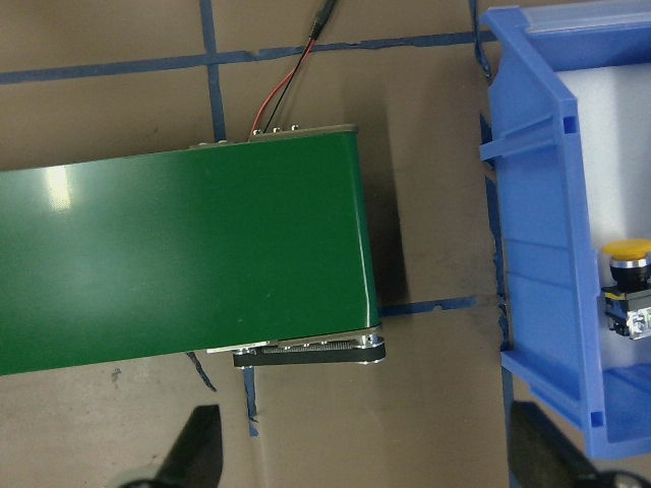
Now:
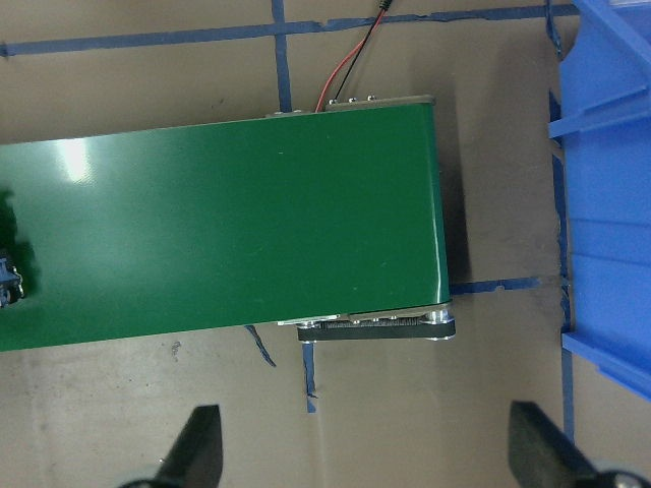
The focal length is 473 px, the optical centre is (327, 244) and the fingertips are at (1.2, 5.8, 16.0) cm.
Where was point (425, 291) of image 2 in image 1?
[353, 316]
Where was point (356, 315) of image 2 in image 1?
[288, 341]
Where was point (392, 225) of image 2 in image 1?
[319, 252]
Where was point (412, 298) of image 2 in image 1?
[340, 323]
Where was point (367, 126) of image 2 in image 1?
[292, 156]
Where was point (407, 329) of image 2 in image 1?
[338, 354]
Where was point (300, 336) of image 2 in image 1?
[236, 361]
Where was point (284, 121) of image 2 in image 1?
[212, 151]
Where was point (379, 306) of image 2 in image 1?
[310, 332]
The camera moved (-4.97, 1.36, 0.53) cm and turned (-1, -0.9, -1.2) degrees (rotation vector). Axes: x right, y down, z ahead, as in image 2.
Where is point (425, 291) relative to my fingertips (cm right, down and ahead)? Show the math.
Same point in image 1: (353, 316)
Lens distortion: small
With the camera's turn undone = (353, 316) rotated by (1, 0.9, 1.2) degrees = (359, 308)
Parallax in x = 359 − 425 = -66 px
Pixels from centre = 359 − 327 = 32 px
Depth = (focal length × move right − pixels from centre × move ahead) / parallax = (473 × (-4.97) − 32 × 0.53) / (-66) = (-2350.81 − 16.96) / (-66) = -2367.77 / (-66) = 35.9 cm
Right of the camera = (x − centre x) × depth / focal length = (425 − 327) × 35.9 / 473 = 7.4 cm
Down from the camera = (y − centre y) × depth / focal length = (291 − 244) × 35.9 / 473 = 3.6 cm
From the fingertips = (right, down, depth) − fingertips = (7.4, 3.6, 35.9) − (1.2, 5.8, 16.0) = (6.2, -2.2, 19.9) cm
Would the fingertips close on that exact spot? no
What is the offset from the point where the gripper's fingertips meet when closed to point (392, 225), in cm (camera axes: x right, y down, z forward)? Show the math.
Same point in image 1: (319, 252)
Lens distortion: small
With the camera's turn undone = (319, 252) rotated by (1, 0.9, 1.2) degrees = (326, 244)
Parallax in x = 326 − 392 = -66 px
Pixels from centre = 326 − 327 = -1 px
Depth = (focal length × move right − pixels from centre × move ahead) / parallax = (473 × (-4.97) − (-1) × 0.53) / (-66) = (-2350.81 − (-0.53)) / (-66) = -2350.28 / (-66) = 35.6 cm
Right of the camera = (x − centre x) × depth / focal length = (392 − 327) × 35.6 / 473 = 4.9 cm
Down from the camera = (y − centre y) × depth / focal length = (225 − 244) × 35.6 / 473 = -1.4 cm
From the fingertips = (right, down, depth) − fingertips = (4.9, -1.4, 35.6) − (1.2, 5.8, 16.0) = (3.7, -7.2, 19.6) cm
Would the fingertips close on that exact spot? no
